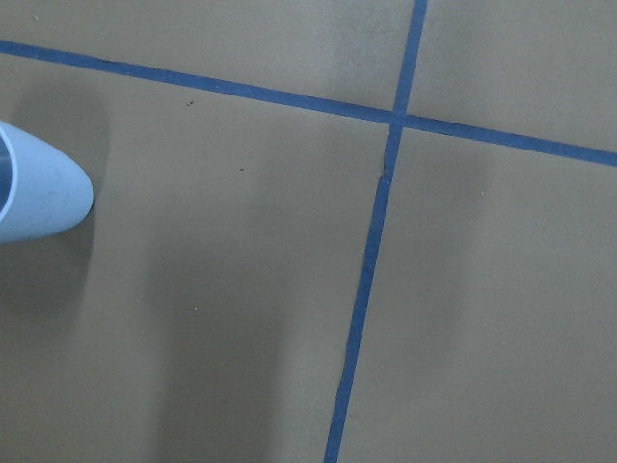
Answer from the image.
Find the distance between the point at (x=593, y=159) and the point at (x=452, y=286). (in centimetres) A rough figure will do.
14

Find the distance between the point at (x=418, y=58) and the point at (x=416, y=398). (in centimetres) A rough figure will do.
26

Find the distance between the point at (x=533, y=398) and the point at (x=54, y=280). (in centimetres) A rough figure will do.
37

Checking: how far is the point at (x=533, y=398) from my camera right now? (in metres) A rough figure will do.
0.33

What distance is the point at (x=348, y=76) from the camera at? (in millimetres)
339

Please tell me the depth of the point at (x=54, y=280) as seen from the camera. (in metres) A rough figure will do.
0.34

